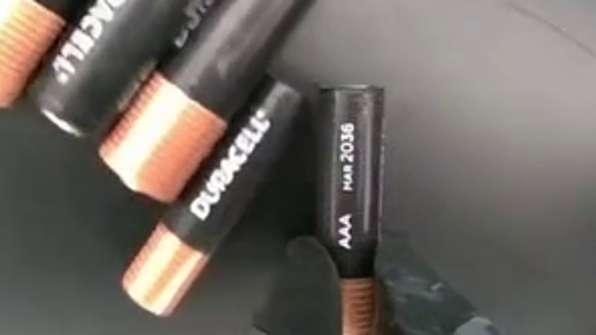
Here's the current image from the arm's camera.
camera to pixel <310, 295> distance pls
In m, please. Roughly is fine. 0.08 metres
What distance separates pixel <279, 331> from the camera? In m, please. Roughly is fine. 0.07 metres
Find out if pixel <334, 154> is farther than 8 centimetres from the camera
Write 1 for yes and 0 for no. 1
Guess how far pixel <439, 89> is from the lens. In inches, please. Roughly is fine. 5 inches
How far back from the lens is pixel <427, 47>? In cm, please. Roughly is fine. 13 centimetres
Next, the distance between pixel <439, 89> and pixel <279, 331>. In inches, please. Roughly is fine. 3 inches
